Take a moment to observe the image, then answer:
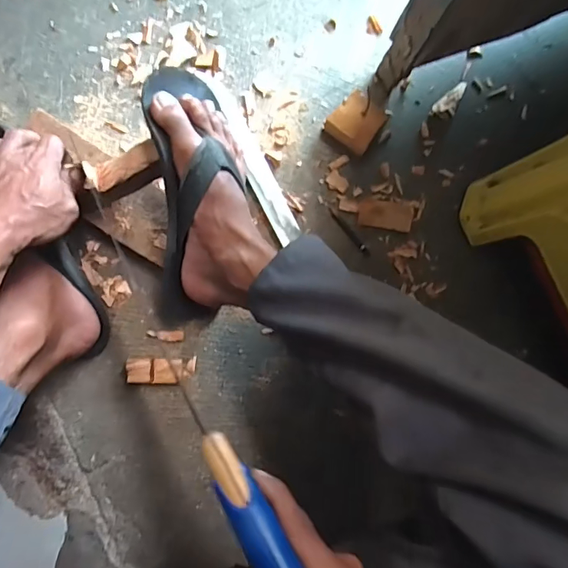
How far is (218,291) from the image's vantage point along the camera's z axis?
1.557ft

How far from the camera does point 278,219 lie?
57.0cm

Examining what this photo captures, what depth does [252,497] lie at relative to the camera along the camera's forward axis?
0.294 metres

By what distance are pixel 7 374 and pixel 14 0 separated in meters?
0.494

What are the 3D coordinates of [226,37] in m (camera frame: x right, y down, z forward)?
(-0.078, -0.334, 0.595)

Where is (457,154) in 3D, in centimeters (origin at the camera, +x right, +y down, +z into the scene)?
(24.4, -18.1, 61.4)

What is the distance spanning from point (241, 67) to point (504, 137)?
383 millimetres

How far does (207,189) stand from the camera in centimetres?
44.8

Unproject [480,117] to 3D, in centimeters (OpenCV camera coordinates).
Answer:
(27.7, -23.4, 61.9)

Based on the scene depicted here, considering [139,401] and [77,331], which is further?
[139,401]

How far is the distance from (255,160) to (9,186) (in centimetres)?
29.1

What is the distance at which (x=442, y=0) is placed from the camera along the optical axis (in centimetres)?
45.5

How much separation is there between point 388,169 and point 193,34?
31.9 centimetres

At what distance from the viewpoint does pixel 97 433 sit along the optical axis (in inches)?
21.06

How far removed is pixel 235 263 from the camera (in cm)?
44.3

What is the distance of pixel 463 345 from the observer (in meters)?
0.320

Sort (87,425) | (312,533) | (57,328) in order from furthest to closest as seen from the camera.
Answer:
1. (87,425)
2. (57,328)
3. (312,533)

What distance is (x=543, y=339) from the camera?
560 millimetres

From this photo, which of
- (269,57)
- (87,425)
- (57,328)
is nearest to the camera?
(57,328)

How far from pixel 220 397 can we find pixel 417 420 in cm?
30.2

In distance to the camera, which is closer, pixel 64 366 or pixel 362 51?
pixel 64 366

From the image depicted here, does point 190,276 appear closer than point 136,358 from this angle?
Yes

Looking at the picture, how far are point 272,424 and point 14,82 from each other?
0.547 metres
